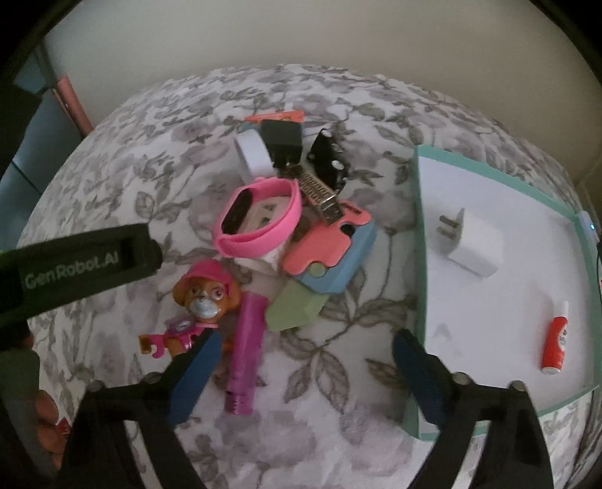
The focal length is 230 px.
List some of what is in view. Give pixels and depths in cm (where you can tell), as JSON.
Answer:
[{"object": "floral blanket", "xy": [338, 394], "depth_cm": 13.0}, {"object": "toy dog", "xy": [203, 301], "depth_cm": 12.9}, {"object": "white charger", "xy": [470, 240], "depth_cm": 13.6}, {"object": "white band", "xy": [252, 154]}, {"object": "pink-and-blue block", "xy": [331, 248], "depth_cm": 15.1}, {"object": "teal-rimmed tray", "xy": [421, 263], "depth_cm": 14.4}]

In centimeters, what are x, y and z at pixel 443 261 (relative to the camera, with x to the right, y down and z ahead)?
(10.8, -0.2, 15.9)

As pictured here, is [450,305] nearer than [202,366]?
No

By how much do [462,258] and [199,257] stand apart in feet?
0.685

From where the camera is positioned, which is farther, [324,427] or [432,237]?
[432,237]

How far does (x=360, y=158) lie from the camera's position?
0.691ft

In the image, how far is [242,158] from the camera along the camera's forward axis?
0.185 metres

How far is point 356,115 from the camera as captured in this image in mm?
245

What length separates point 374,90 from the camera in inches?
11.08

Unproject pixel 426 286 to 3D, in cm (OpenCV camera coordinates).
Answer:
(7.2, 1.3, 12.4)

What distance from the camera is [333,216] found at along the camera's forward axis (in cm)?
14.8

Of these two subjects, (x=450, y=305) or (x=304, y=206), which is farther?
(x=304, y=206)

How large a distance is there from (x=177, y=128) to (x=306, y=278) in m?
0.315

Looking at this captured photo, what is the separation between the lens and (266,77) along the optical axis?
0.325 meters

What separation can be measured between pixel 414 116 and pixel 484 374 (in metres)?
0.317

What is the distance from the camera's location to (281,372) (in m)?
0.139

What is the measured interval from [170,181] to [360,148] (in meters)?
0.213

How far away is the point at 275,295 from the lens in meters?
0.160
